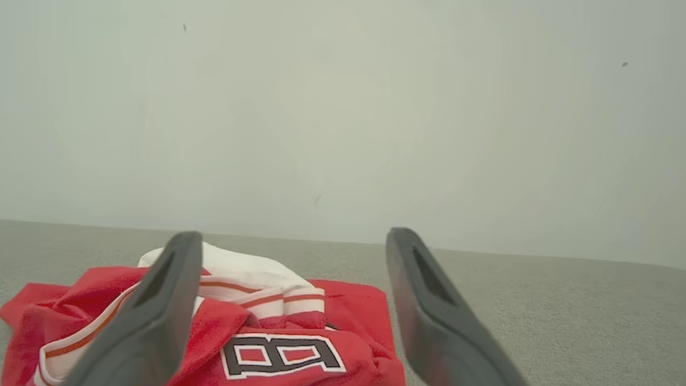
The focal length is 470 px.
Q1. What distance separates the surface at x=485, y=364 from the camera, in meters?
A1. Roughly 0.073 meters from the viewpoint.

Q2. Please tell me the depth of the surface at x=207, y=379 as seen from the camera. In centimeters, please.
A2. That's 24.0 centimeters.

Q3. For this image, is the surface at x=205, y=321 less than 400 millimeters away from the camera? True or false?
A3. true

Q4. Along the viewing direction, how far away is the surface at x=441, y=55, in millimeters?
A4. Looks like 621 millimeters.

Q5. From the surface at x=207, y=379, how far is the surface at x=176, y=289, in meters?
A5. Roughly 0.176 meters in a straight line.

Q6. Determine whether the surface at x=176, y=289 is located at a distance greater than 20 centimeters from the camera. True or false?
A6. false

